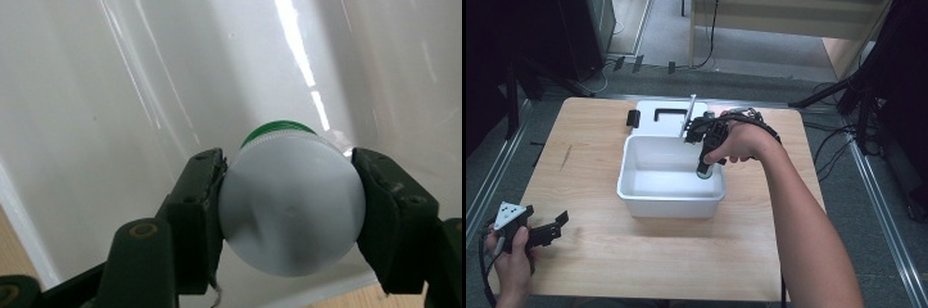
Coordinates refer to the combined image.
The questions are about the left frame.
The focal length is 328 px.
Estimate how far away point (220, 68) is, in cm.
22.0
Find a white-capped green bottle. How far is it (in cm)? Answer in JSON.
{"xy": [289, 203], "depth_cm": 8.6}
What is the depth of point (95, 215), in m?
0.145
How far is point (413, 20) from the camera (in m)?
0.181
